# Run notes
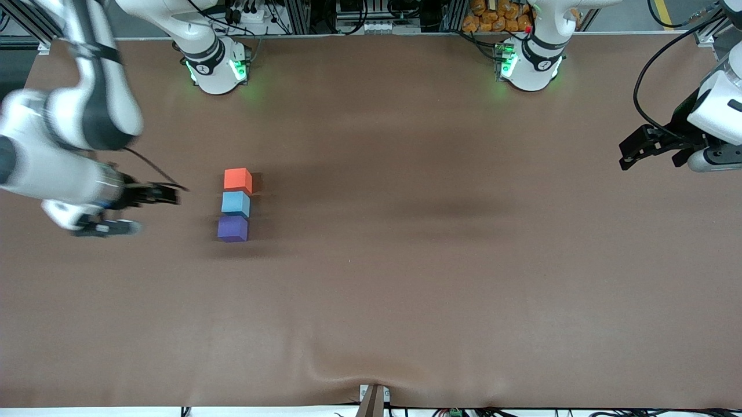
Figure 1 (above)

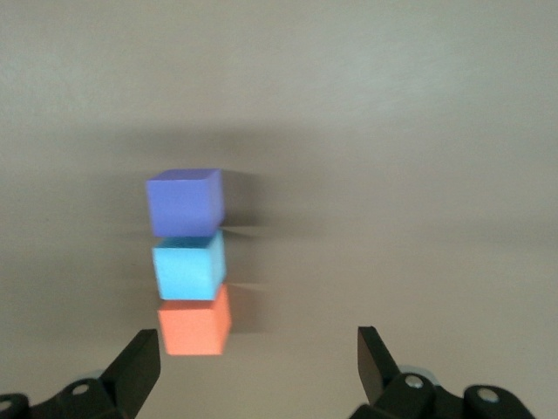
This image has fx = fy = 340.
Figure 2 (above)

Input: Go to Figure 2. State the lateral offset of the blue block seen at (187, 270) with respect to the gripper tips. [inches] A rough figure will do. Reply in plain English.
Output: 3 inches to the left, roughly.
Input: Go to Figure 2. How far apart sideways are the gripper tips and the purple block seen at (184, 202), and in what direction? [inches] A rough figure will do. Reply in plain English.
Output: Something like 3 inches to the left.
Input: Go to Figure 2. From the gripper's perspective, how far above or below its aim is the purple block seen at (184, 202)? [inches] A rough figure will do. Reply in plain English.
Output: Jog 2 inches up.
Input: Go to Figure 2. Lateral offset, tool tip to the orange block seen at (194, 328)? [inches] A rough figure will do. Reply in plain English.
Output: 3 inches to the left to line up with the orange block seen at (194, 328).
